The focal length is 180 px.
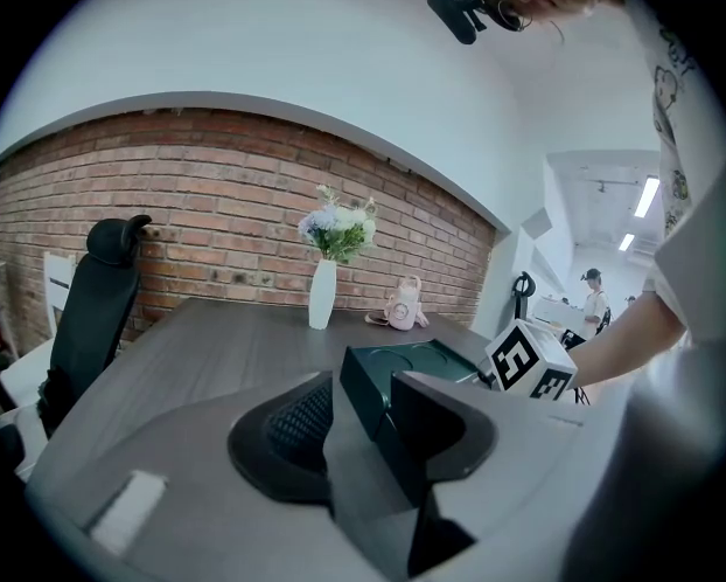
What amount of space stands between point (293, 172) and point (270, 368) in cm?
61.8

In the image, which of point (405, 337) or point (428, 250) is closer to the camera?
point (405, 337)

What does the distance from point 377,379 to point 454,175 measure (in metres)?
0.873

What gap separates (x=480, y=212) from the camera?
2.931 ft

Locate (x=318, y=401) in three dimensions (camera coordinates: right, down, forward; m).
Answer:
(-0.027, 0.067, 0.096)

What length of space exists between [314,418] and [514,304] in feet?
5.082

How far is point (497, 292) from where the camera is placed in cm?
112.5

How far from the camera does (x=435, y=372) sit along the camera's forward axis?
0.979ft

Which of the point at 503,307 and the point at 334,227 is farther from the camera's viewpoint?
the point at 503,307

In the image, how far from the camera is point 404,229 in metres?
0.785

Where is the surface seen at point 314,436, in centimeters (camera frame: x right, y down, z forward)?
(-2.9, 8.9, 8.8)

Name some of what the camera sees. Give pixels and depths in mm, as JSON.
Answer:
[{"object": "box", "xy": [384, 360], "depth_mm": 307}]

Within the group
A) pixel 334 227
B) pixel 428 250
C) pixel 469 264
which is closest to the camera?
pixel 334 227

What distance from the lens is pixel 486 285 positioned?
1200 mm

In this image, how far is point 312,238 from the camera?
0.437 metres

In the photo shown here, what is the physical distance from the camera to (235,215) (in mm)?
490

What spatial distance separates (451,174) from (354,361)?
0.845m

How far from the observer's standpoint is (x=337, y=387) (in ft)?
1.002
